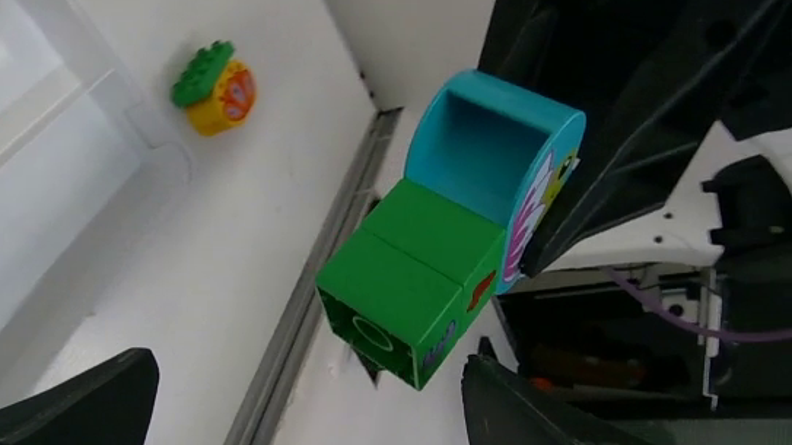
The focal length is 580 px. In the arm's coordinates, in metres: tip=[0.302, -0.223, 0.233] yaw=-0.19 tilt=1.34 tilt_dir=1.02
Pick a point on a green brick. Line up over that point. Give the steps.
Green brick: pixel (396, 310)
Going straight down, the gripper lands at: (303, 365)
Error right in the image ≈ -0.004 m
Error up in the image ≈ 0.009 m
Image right, in the arm's axes = (cos(yaw), sin(yaw)) = (cos(-0.19), sin(-0.19)) = (0.982, -0.189)
Image up, in the arm's axes = (-sin(yaw), cos(yaw)) = (0.189, 0.982)
Move = error right * image right + error up * image up = -0.004 * (0.982, -0.189) + 0.009 * (0.189, 0.982) = (-0.002, 0.010) m
Target = tip + move = (0.302, -0.223) + (-0.002, 0.010) = (0.300, -0.213) m
Length of the move = sqrt((-0.002)^2 + 0.010^2) = 0.010 m
Lined up before moving (within 0.02 m)? 0.010 < 0.02, so yes
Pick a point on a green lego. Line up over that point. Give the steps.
Green lego: pixel (196, 83)
Going straight down, the gripper lands at: (303, 365)
Error right in the image ≈ 0.128 m (measured in the arm's xy plane; from this camera angle, the point appears left of the landing spot)
Error up in the image ≈ 0.243 m
Image right, in the arm's axes = (cos(yaw), sin(yaw)) = (cos(-0.19), sin(-0.19)) = (0.982, -0.189)
Image up, in the arm's axes = (-sin(yaw), cos(yaw)) = (0.189, 0.982)
Move = error right * image right + error up * image up = 0.128 * (0.982, -0.189) + 0.243 * (0.189, 0.982) = (0.172, 0.214) m
Target = tip + move = (0.302, -0.223) + (0.172, 0.214) = (0.474, -0.009) m
Length of the move = sqrt(0.172^2 + 0.214^2) = 0.275 m
Lined up before moving (within 0.02 m)? 0.275 >= 0.02, so no
